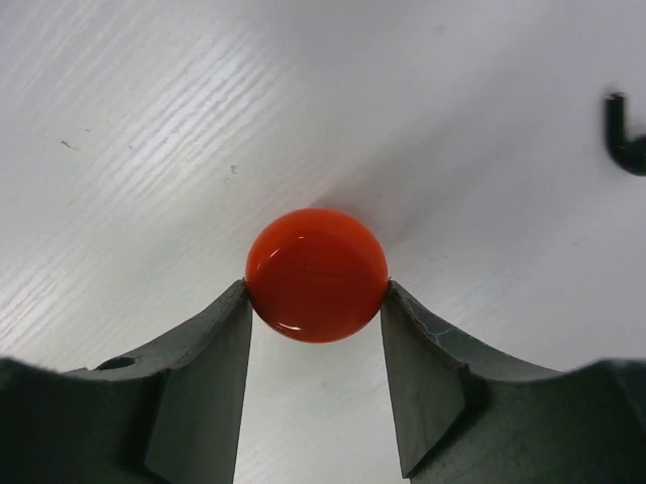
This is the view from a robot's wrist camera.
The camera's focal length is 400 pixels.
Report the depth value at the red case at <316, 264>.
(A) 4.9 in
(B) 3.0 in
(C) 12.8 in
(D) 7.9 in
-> A
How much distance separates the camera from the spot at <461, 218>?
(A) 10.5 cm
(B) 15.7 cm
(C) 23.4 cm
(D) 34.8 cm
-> B
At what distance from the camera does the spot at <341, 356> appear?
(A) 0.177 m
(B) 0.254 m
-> A
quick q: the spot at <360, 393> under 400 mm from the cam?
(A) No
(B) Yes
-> B
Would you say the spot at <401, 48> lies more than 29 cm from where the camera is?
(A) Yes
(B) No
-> B
